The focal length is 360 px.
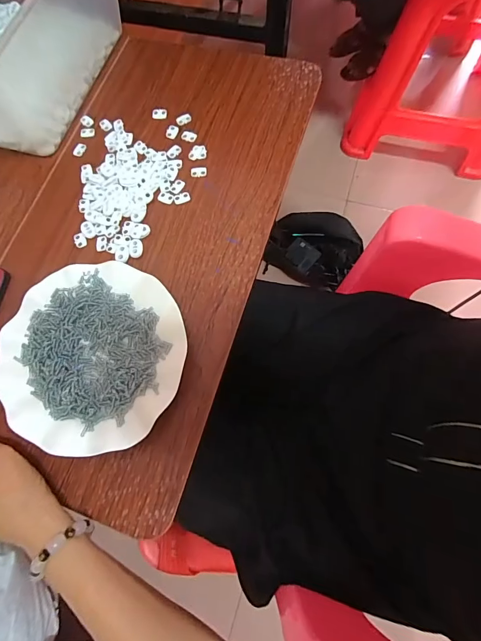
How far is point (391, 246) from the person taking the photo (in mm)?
456

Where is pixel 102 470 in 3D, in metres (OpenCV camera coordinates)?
(-0.130, 0.139, 0.333)

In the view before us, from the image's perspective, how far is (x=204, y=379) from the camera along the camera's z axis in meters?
0.351

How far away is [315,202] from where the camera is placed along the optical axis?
100.5 cm

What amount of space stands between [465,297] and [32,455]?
2.106ft

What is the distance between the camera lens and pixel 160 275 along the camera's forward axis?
38.9 centimetres

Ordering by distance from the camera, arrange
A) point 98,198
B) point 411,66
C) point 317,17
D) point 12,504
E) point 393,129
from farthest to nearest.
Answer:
point 317,17 > point 393,129 > point 411,66 > point 98,198 > point 12,504

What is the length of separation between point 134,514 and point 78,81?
20.53 inches

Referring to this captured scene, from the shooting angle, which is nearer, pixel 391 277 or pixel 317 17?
pixel 391 277

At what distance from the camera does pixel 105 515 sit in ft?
1.061

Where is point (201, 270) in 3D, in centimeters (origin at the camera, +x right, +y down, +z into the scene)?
(-4.5, -5.6, 39.3)

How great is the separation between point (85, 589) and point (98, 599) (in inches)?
0.46

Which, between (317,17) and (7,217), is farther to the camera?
(317,17)

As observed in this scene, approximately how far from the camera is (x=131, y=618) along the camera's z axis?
10.32 inches

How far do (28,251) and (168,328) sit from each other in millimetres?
201

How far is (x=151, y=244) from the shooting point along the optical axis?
1.319ft

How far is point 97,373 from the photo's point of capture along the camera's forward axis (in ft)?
1.151

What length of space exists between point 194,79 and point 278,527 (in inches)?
22.26

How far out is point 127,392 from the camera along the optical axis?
13.37 inches

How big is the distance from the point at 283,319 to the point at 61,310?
0.269 metres

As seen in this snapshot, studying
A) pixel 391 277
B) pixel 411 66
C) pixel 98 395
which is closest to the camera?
pixel 98 395

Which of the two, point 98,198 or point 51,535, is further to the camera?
point 98,198

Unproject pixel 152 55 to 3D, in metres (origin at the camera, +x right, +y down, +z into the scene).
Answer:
(-0.126, -0.376, 0.493)
